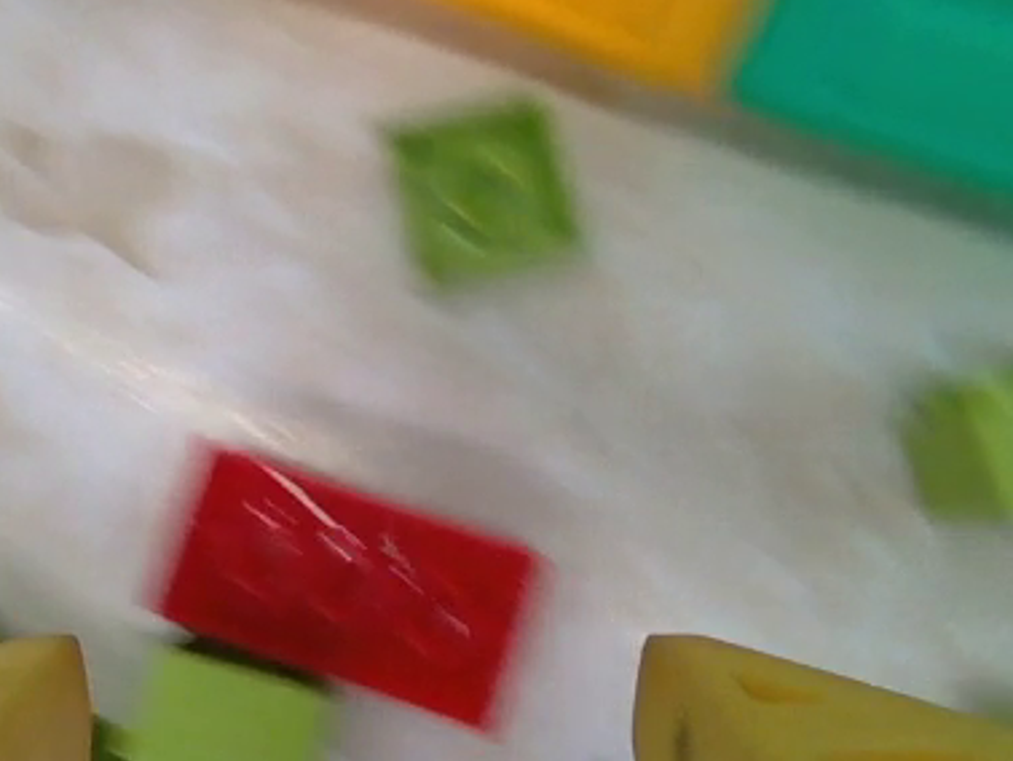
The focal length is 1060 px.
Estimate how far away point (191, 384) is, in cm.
21.5
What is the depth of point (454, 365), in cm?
21.1
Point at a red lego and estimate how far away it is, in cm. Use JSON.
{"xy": [344, 580], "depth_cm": 18.4}
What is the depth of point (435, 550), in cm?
18.3
